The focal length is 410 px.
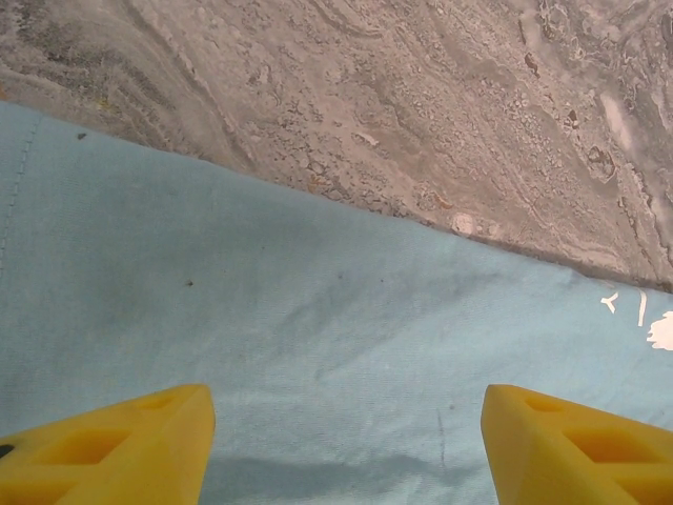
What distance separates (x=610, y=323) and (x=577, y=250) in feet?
0.148

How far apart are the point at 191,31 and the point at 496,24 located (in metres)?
0.126

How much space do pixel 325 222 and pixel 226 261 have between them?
3.6 centimetres

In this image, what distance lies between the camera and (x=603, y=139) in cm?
20.4

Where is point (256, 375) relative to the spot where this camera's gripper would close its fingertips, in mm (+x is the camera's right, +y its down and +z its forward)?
(-29, 4, 40)

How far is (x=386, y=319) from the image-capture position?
153mm

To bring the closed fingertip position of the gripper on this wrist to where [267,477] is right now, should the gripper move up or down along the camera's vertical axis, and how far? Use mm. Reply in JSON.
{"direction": "down", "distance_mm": 39}

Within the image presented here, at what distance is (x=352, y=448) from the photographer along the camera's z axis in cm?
14.8

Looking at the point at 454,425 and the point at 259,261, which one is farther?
the point at 454,425

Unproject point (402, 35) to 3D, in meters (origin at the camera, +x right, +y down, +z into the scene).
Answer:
(0.023, -0.082, 0.154)

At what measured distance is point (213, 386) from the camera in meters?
0.127

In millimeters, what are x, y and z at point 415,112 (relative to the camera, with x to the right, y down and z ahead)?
(28, -54, 157)

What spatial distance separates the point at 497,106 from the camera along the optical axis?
17.5 centimetres

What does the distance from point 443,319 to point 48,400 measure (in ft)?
0.430

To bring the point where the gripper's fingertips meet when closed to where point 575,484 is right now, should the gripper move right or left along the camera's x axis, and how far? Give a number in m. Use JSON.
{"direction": "right", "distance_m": 0.032}

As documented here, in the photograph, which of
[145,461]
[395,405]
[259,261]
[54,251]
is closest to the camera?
[145,461]

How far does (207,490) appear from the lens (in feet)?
0.416

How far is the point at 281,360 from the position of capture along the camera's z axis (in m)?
0.136

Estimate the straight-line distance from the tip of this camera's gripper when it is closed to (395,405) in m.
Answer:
0.069

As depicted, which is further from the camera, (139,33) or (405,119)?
(405,119)

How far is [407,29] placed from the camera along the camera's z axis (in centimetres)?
15.5

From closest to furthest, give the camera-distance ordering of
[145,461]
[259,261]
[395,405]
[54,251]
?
[145,461], [54,251], [259,261], [395,405]

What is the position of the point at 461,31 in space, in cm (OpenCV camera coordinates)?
(4.8, -9.0, 16.6)

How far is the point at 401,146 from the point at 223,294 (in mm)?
83

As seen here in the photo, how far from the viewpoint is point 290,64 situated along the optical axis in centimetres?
13.6

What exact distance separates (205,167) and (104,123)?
0.095 ft

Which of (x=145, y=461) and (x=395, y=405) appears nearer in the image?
(x=145, y=461)
